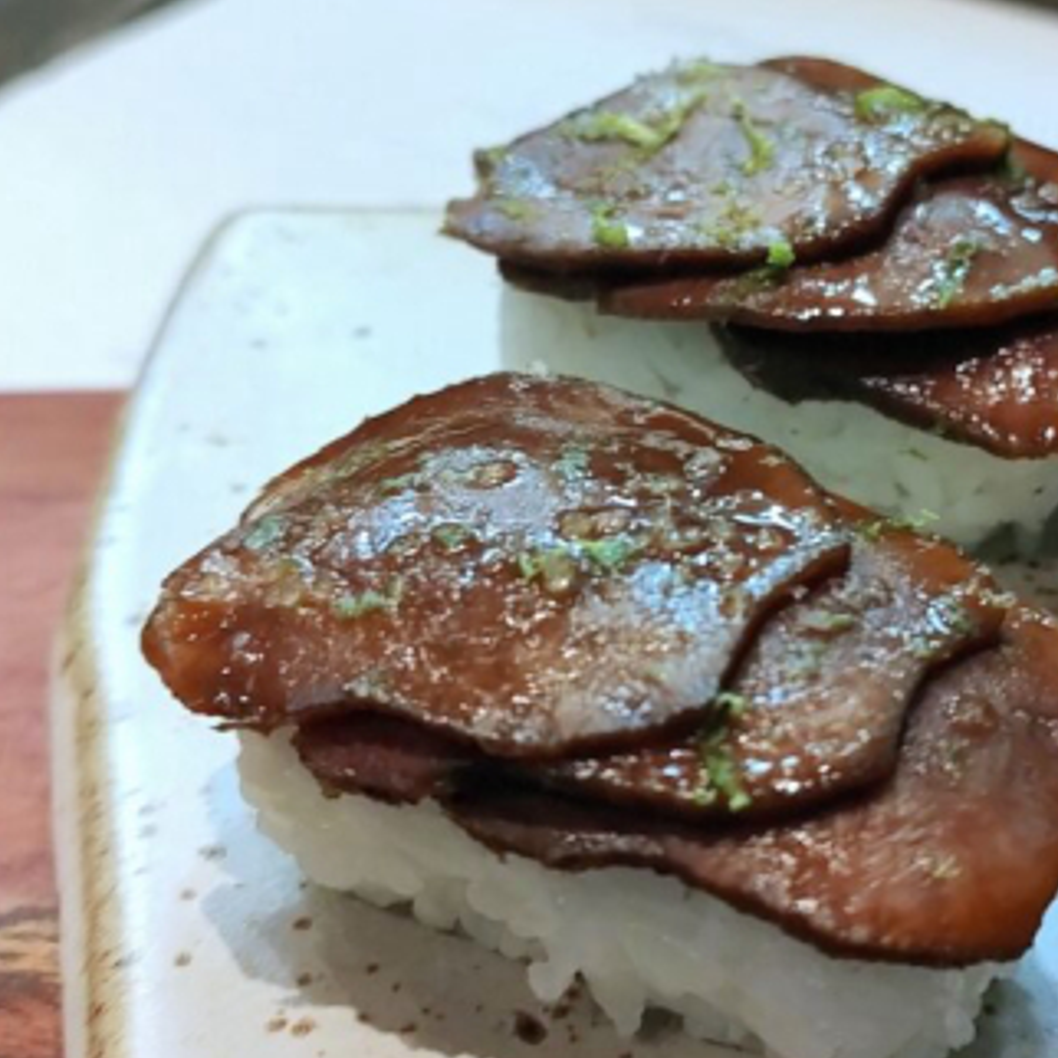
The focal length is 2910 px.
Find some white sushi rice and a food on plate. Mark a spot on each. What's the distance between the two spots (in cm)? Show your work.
White sushi rice: at (629, 938), depth ≈ 18.9 cm
Food on plate: at (655, 721), depth ≈ 18.1 cm
Difference across the image ≈ 1.4 cm
Depth difference = 18.9 - 18.1 = 0.8 cm
Total distance = √(difference across the image² + depth difference²) = √(1.4² + 0.8²) = 1.6 cm
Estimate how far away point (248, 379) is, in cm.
25.9
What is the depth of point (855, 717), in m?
0.183
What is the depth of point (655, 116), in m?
0.251
